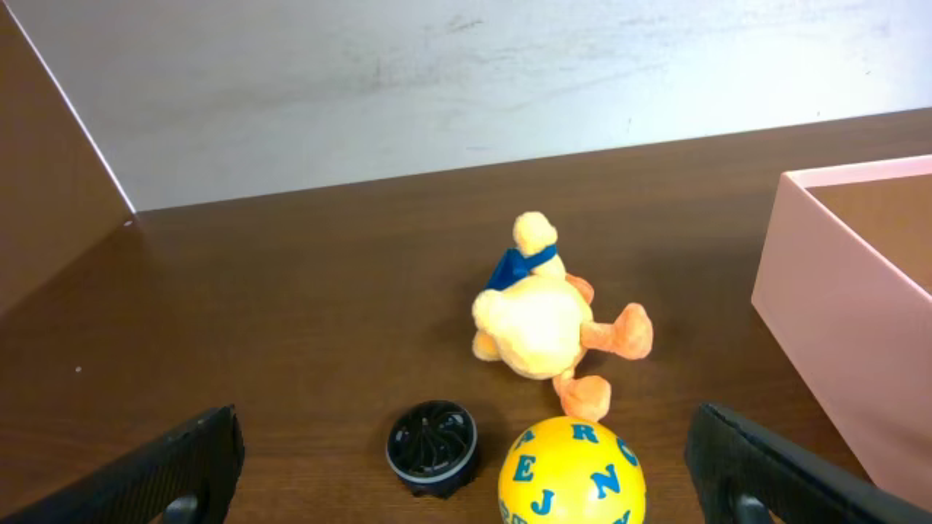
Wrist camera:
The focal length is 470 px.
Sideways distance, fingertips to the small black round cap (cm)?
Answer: 1.9 cm to the left to line up with the small black round cap.
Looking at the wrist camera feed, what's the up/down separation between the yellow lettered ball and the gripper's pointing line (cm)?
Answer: That's 10.3 cm down, gripper frame.
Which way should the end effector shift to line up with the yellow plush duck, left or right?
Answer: Easy: right.
